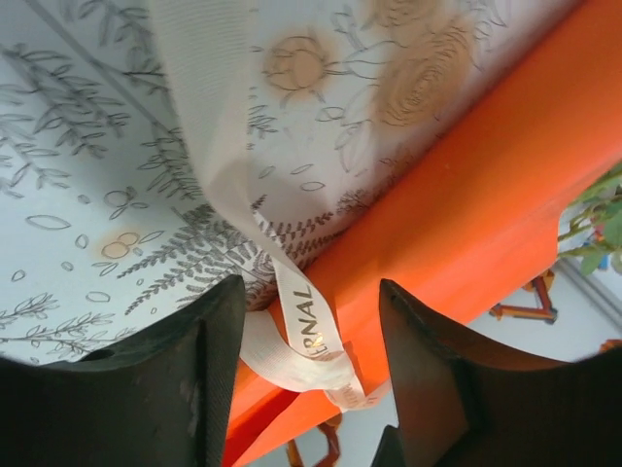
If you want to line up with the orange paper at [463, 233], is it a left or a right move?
Right
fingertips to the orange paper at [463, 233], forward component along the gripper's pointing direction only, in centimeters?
2.5 centimeters
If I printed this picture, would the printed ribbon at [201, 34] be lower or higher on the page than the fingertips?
Higher
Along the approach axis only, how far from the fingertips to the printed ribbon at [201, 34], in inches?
0.4 inches
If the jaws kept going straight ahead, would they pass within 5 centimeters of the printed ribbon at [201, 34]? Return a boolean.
False
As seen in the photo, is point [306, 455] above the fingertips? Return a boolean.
False
